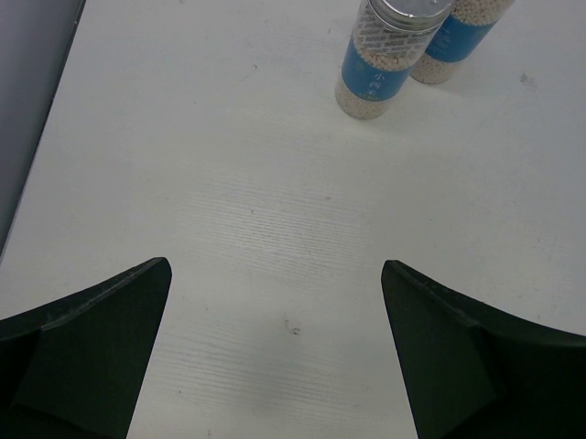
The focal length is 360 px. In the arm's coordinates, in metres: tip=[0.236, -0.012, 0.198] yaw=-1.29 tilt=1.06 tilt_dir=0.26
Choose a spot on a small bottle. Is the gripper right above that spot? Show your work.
Small bottle: at (394, 31)
Spot straight below the gripper: (276, 279)
Gap right in the picture ≈ 0.074 m
Gap up in the picture ≈ 0.157 m
Picture right, in the arm's axes = (cos(yaw), sin(yaw)) = (cos(-1.29), sin(-1.29)) = (0.277, -0.961)
Picture up, in the arm's axes = (-sin(yaw), cos(yaw)) = (0.961, 0.277)
Move = gap right × picture right + gap up × picture up = 0.074 × (0.277, -0.961) + 0.157 × (0.961, 0.277) = (0.171, -0.028) m
New position = tip + move = (0.236, -0.012) + (0.171, -0.028) = (0.407, -0.040) m
Distance to move = √(0.171² + (-0.028)²) = 0.173 m
Lined up (within 0.02 m)? 0.173 ≥ 0.02, so no
